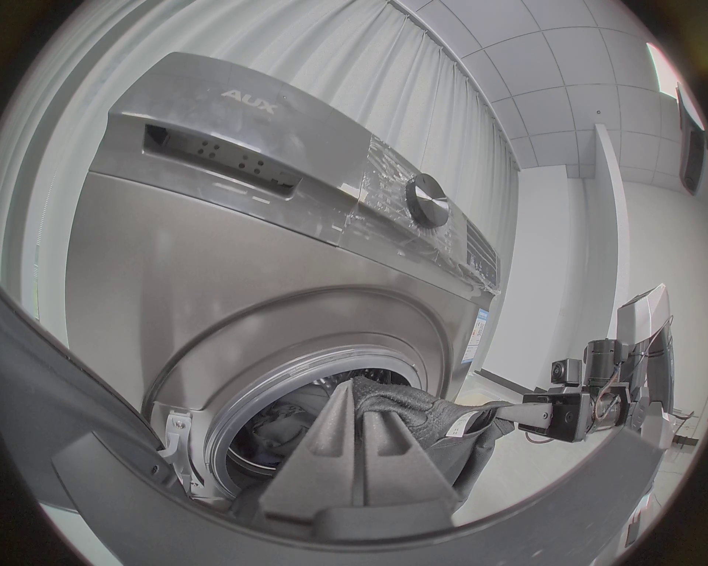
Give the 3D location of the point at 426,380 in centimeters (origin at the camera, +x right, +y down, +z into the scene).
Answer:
(11.9, 16.1, 27.9)

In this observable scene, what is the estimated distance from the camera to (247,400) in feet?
0.45

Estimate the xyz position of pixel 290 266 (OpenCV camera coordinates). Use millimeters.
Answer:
(-46, -11, 137)

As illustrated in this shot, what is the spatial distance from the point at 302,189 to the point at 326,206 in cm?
2.2

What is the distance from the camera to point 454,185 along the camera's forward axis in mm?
1128

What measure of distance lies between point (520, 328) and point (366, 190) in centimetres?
263.2

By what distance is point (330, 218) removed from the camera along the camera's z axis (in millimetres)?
143

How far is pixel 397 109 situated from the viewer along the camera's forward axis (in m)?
0.80

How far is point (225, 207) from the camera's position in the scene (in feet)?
0.35

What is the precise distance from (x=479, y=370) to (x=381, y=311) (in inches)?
107.70

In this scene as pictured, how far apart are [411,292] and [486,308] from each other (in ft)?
0.81

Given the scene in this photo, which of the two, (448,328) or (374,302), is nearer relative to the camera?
(374,302)

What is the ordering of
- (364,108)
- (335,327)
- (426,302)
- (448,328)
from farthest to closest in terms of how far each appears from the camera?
(364,108), (448,328), (426,302), (335,327)

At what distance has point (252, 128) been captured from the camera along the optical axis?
97 mm

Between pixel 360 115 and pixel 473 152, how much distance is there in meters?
1.13

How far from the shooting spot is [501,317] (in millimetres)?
2008

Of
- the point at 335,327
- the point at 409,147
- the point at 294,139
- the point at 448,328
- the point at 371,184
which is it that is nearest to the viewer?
the point at 294,139

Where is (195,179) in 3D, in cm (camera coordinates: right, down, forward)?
(-10.2, -6.6, 9.3)

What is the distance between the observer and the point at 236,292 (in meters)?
0.12

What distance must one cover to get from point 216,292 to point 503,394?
8.620 feet

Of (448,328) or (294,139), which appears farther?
(448,328)

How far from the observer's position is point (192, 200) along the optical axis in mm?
95
